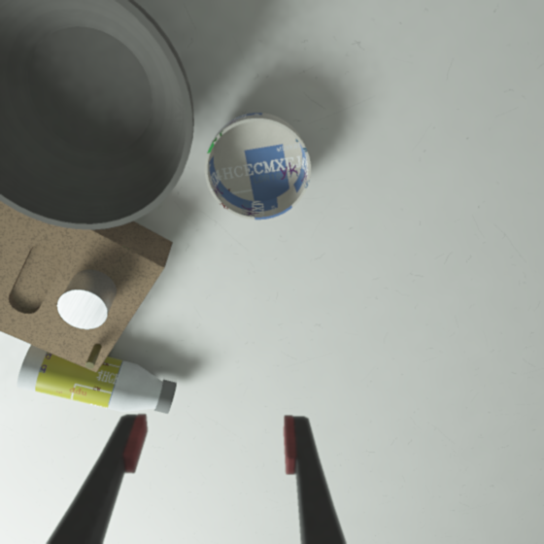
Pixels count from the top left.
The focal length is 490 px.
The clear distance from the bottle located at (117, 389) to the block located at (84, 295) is 0.004 meters.
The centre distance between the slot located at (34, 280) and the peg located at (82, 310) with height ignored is 0.043 meters.
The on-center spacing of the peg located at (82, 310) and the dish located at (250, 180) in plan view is 0.155 meters.
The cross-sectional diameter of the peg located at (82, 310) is 0.034 meters.
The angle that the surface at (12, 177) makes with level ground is 75 deg.
